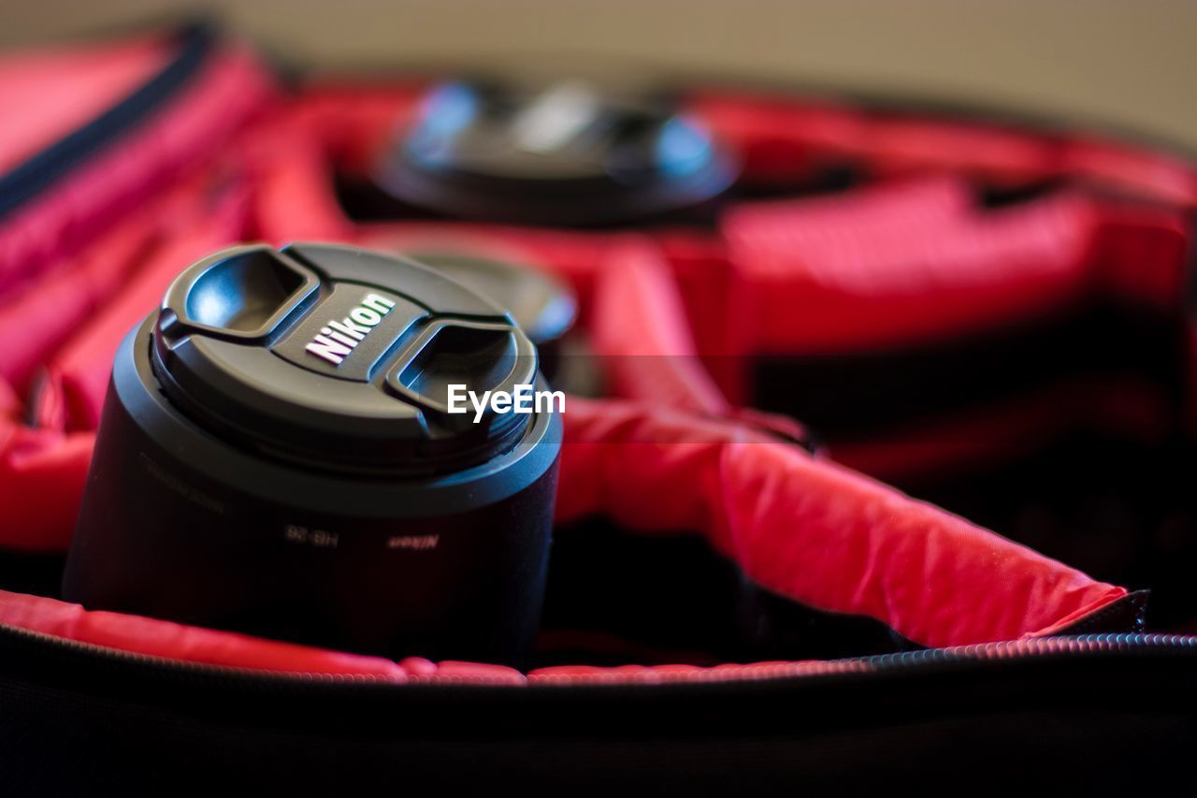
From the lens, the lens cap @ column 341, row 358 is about 11 inches away.
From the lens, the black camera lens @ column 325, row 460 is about 10 inches away.
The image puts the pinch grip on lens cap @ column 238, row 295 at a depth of 11 inches.
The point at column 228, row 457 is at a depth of 10 inches.
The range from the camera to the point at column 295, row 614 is 11 inches.
